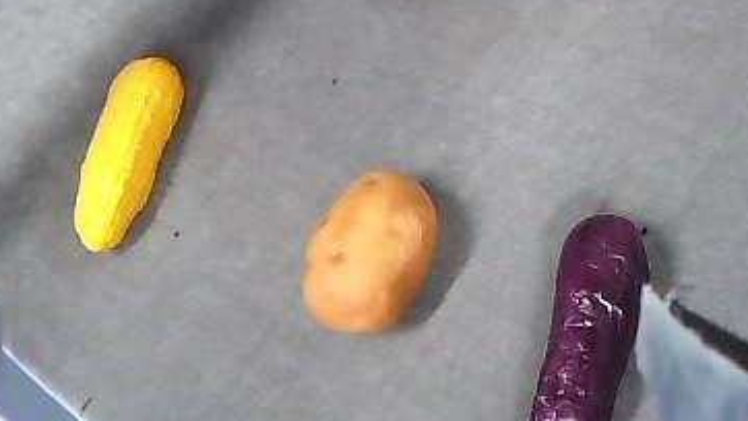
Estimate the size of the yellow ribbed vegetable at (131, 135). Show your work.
Actual span ~ 13.1 cm
Edge pixels: (91, 248), (160, 58)
Span in pixels = sqrt((160 - 91)**2 + (248 - 58)**2) = 202 px
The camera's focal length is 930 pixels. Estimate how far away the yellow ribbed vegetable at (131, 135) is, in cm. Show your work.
Distance from the camera = focal length * actual span / span in pixels = 930 * 13.1 / 202 = 60.3 cm
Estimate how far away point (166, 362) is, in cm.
54.3
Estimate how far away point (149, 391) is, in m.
0.537
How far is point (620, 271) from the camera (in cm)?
44.4
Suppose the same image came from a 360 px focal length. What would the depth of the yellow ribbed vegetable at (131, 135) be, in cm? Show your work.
Distance from the camera = focal length * actual span / span in pixels = 360 * 13.1 / 202 = 23.3 cm
